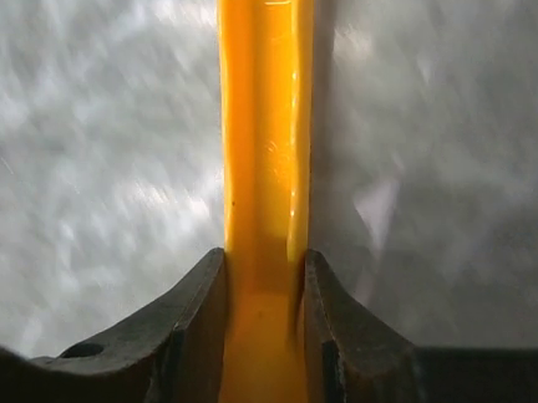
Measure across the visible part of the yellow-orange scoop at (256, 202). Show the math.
Physical size: about 2.2 cm
Opposite edges: (225, 202), (307, 202)
Size in the image = 307 - 225 = 82 px
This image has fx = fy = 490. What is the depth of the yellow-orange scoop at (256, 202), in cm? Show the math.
Distance = focal length * physical size / size in the image = 490 * 2.2 / 82 = 13.1 cm
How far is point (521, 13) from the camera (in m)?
0.125
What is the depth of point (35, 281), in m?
0.188
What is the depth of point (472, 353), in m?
0.033
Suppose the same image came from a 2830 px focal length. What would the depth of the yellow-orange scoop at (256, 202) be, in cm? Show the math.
Distance = focal length * physical size / size in the image = 2830 * 2.2 / 82 = 75.9 cm
